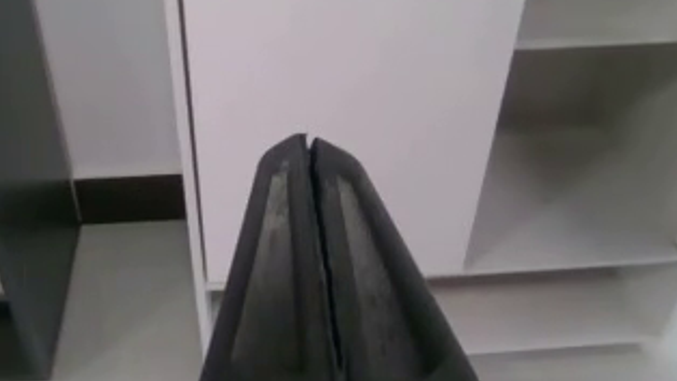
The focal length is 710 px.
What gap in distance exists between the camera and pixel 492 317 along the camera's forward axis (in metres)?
0.75

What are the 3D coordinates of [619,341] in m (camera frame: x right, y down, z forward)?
(0.281, 0.153, 0.749)

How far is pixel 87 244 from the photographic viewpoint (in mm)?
846

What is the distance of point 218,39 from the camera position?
482 millimetres

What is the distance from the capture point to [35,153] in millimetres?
689

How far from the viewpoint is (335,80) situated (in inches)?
20.25

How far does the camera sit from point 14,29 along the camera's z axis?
635 mm

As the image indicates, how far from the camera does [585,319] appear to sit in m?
0.76

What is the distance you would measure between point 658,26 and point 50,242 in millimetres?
613

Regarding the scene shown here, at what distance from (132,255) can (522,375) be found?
459 millimetres

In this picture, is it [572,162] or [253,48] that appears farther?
[572,162]

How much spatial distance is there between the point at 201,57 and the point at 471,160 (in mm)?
229

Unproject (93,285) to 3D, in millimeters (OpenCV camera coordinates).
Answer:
(-285, 111, 795)

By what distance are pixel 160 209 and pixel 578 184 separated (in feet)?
1.59

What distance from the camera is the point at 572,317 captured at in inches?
29.79

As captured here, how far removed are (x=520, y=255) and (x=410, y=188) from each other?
161 millimetres

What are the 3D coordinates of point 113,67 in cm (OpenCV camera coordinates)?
(-24.9, -13.6, 75.6)

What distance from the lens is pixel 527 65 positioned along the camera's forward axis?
0.82 metres

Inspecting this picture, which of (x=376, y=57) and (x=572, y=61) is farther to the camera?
(x=572, y=61)

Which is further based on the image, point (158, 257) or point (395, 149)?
point (158, 257)

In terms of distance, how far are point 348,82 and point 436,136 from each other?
3.45 inches
